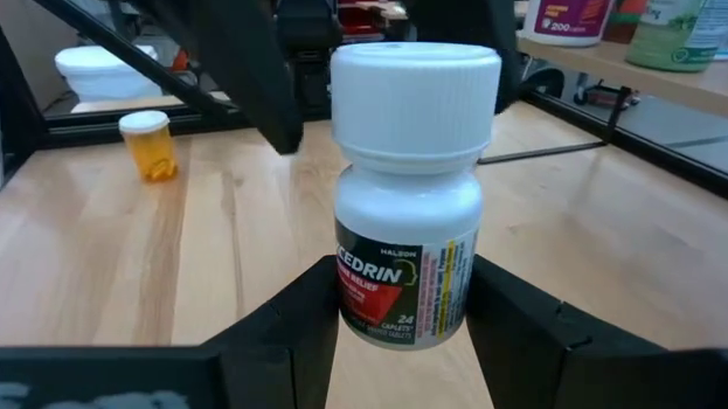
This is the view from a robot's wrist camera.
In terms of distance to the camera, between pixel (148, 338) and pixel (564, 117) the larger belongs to pixel (564, 117).
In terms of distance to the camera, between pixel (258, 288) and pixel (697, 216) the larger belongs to pixel (697, 216).
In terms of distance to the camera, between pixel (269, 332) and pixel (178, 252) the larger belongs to pixel (178, 252).
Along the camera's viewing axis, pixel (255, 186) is 40.1 cm out.
